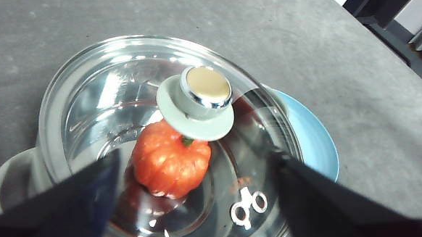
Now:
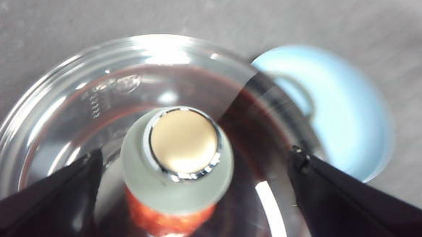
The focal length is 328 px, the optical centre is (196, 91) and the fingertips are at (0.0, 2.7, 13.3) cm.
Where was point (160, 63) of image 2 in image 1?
[178, 61]
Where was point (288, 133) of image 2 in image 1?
[274, 141]
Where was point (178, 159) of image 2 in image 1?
[204, 94]
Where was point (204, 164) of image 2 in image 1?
[221, 101]
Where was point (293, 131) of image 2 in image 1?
[279, 140]
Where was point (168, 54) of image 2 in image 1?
[187, 55]
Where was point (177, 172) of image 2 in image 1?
[204, 100]
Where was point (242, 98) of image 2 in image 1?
[241, 103]
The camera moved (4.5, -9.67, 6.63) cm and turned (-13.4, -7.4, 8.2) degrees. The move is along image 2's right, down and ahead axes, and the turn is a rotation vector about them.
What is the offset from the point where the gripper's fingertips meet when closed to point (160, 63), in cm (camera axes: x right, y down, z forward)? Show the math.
In image 1: (178, 61)
Lens distortion: small
With the camera's turn undone = (178, 61) rotated by (13.4, 7.4, -8.2) degrees = (211, -19)
Shift in y = -19 - 63 = -82 px
Pixels from centre = -19 - 91 = -110 px
Depth = (focal length * move down - pixels from centre * move ahead) / shift = (328 * (-9.67) - (-110) * 6.63) / (-82) = (-3171.76 - (-729.3)) / (-82) = -2442.46 / (-82) = 29.8 cm
Right of the camera = (x - centre x) * depth / focal length = (160 - 196) * 29.8 / 328 = -3.3 cm
Down from the camera = (y - centre y) * depth / focal length = (63 - 91) * 29.8 / 328 = -2.5 cm
Offset = (right, down, depth) - fingertips = (-3.3, -2.5, 29.8) - (0.0, 2.7, 13.3) = (-3.3, -5.2, 16.5) cm
Between the fingers? no
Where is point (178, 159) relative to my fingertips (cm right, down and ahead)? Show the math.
In image 1: (204, 94)
Lens distortion: small
With the camera's turn undone = (204, 94) rotated by (13.4, 7.4, -8.2) degrees = (242, 11)
Shift in y = 11 - 159 = -148 px
Pixels from centre = 11 - 91 = -80 px
Depth = (focal length * move down - pixels from centre * move ahead) / shift = (328 * (-9.67) - (-80) * 6.63) / (-148) = (-3171.76 - (-530.4)) / (-148) = -2641.36 / (-148) = 17.8 cm
Right of the camera = (x - centre x) * depth / focal length = (178 - 196) * 17.8 / 328 = -1.0 cm
Down from the camera = (y - centre y) * depth / focal length = (159 - 91) * 17.8 / 328 = 3.7 cm
Offset = (right, down, depth) - fingertips = (-1.0, 3.7, 17.8) - (0.0, 2.7, 13.3) = (-1.0, 1.0, 4.5) cm
Between the fingers? no
